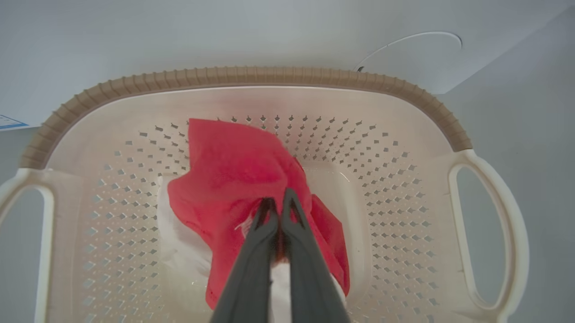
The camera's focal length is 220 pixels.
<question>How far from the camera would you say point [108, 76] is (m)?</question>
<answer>About 0.202 m from the camera.</answer>
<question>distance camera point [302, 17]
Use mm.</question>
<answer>Roughly 169 mm from the viewpoint.</answer>
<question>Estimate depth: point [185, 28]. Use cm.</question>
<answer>16.3 cm or so.</answer>
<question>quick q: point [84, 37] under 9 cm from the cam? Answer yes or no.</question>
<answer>No.</answer>
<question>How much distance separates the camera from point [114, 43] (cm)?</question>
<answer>Depth: 16.4 cm.</answer>
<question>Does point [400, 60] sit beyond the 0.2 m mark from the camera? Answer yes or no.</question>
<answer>Yes.</answer>
